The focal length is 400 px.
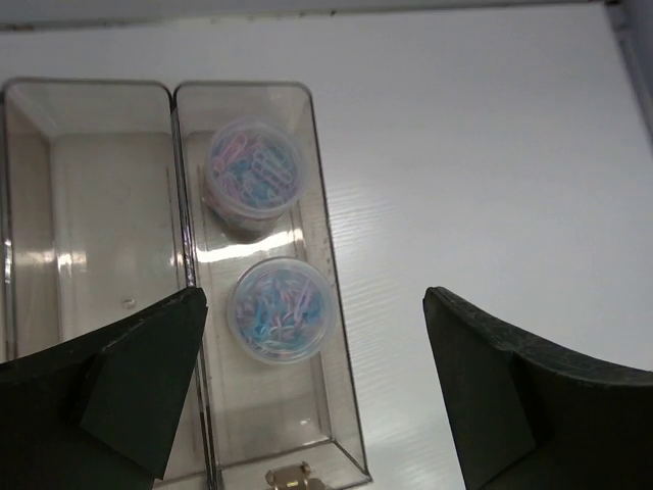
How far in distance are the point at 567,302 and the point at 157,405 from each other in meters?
0.338

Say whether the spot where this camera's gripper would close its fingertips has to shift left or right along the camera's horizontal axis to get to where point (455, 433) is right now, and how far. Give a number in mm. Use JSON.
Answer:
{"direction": "right", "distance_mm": 43}

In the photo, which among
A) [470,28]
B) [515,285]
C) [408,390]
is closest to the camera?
[408,390]

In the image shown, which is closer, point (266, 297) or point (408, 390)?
point (266, 297)

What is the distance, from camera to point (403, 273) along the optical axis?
298mm

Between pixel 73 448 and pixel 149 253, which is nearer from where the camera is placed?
pixel 73 448

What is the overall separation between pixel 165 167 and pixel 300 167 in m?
0.097

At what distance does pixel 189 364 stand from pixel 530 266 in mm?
293

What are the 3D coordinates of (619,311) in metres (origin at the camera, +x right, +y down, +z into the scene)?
(0.258, 0.054, 0.351)

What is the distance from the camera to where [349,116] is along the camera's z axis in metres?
0.305

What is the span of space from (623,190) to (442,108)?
0.201 meters

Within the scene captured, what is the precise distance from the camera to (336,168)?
0.968 feet

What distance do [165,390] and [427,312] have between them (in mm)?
92

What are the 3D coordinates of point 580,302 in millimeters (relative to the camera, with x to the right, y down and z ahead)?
(216, 44, 340)

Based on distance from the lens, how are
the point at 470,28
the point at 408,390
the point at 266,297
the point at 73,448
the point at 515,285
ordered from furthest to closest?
1. the point at 470,28
2. the point at 515,285
3. the point at 408,390
4. the point at 266,297
5. the point at 73,448

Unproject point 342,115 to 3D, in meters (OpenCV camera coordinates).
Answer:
(0.010, -0.103, 0.304)

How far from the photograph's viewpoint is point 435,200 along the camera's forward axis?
315 millimetres

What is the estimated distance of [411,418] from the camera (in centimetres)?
28.2

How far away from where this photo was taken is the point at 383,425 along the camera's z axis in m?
0.275

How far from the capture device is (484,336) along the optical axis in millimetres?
94

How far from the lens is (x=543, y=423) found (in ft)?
0.223

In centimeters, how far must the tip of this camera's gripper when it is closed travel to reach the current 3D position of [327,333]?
7.4

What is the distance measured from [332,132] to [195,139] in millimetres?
98

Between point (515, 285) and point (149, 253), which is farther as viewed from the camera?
point (515, 285)

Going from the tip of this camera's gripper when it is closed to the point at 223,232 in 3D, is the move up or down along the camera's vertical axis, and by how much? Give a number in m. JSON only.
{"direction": "up", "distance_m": 0.029}

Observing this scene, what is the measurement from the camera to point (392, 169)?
12.15 inches

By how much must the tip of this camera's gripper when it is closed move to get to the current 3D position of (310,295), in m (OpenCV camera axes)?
(-0.004, 0.008, 0.070)
